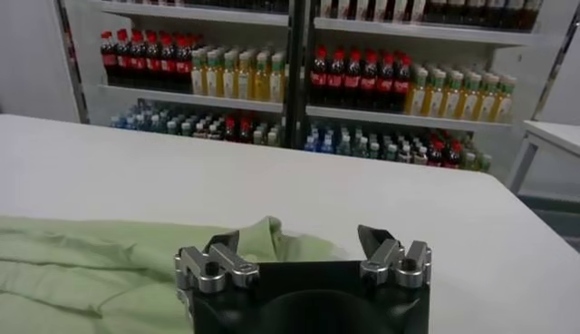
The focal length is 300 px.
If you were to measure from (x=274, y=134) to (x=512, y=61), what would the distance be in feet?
3.917

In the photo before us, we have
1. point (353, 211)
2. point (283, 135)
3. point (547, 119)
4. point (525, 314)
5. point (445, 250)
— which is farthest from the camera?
point (547, 119)

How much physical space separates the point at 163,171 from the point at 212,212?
0.164m

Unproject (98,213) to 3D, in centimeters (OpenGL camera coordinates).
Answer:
(-27.3, -6.0, -41.7)

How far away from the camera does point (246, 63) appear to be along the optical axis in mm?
1335

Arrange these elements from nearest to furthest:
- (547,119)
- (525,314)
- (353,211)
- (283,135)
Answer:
(525,314) < (353,211) < (283,135) < (547,119)

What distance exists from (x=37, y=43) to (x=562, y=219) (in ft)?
12.464

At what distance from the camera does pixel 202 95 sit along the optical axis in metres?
1.396

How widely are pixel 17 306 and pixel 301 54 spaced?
1118 mm

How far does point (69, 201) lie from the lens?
44.0cm

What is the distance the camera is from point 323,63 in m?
1.290

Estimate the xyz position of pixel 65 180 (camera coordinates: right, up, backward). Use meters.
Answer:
(-0.373, -0.015, -0.487)

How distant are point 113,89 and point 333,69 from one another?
1031mm

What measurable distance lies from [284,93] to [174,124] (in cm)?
59.3

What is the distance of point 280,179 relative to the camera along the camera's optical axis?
1.799ft

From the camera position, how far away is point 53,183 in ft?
1.562

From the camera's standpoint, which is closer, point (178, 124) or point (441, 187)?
point (441, 187)

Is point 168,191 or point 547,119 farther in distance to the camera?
point 547,119

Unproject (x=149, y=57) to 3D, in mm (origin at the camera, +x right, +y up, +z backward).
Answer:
(-657, 514, -1359)

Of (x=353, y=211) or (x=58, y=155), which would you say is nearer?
(x=353, y=211)

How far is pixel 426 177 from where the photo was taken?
0.601 meters

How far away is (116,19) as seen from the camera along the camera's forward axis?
5.261 ft

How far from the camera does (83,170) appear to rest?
522 millimetres
